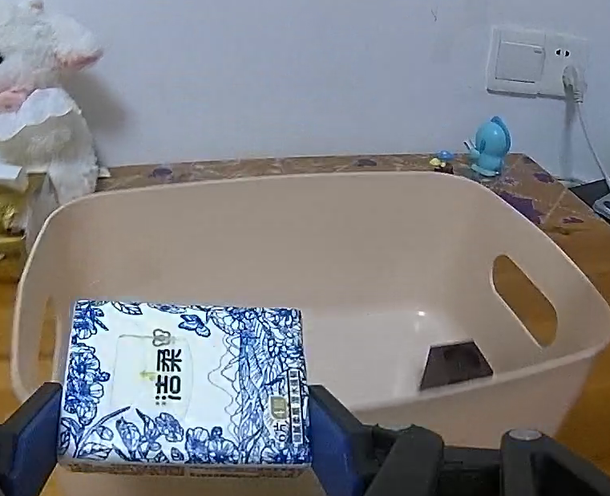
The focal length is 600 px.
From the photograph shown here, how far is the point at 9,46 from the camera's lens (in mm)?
500

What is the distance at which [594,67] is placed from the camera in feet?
2.63

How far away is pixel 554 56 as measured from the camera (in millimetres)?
772

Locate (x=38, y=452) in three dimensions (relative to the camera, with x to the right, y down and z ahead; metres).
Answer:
(-0.054, 0.043, 0.111)

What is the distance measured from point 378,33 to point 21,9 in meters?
0.41

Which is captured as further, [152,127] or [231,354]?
[152,127]

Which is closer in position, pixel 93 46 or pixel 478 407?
pixel 478 407

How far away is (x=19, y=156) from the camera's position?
1.708ft

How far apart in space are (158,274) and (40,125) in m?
0.22

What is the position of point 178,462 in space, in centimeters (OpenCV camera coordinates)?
(-2.8, 5.1, 13.3)

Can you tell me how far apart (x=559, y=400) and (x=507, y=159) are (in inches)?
23.02

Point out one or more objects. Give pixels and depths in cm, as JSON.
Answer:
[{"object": "small dark packet", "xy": [457, 366], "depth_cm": 36.5}, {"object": "tissue pack", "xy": [184, 382], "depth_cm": 14.5}, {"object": "bin", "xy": [545, 260], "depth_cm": 35.9}]

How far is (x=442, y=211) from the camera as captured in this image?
0.44m

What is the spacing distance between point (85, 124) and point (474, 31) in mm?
501

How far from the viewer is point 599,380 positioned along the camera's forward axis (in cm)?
42.9

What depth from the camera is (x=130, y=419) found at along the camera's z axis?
136 mm

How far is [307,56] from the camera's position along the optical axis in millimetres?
693

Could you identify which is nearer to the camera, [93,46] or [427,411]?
[427,411]
